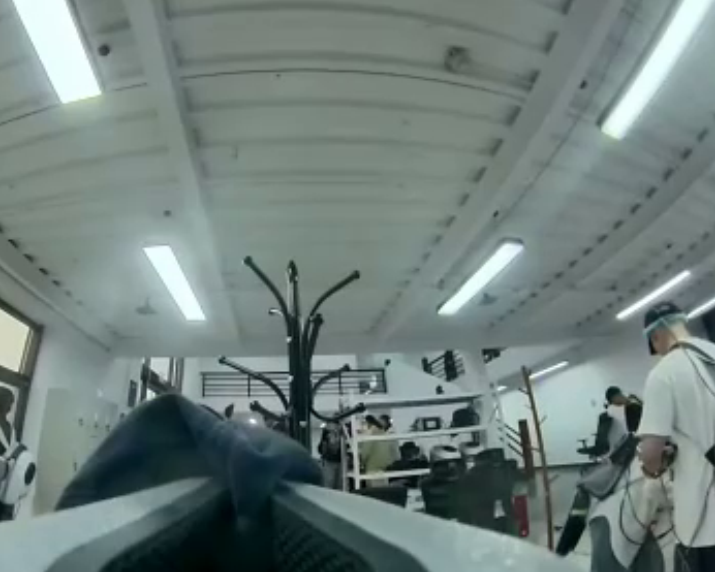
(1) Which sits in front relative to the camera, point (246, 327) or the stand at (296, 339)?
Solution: The stand at (296, 339), I think.
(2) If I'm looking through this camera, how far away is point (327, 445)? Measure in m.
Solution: 4.275 m from the camera.
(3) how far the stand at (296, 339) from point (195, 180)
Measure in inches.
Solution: About 51.2 in, straight-line.
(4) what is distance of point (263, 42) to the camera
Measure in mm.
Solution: 1165 mm.
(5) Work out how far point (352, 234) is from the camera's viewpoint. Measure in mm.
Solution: Point (352, 234) sits about 2443 mm away.
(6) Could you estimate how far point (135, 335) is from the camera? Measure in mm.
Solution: Somewhere near 3146 mm.
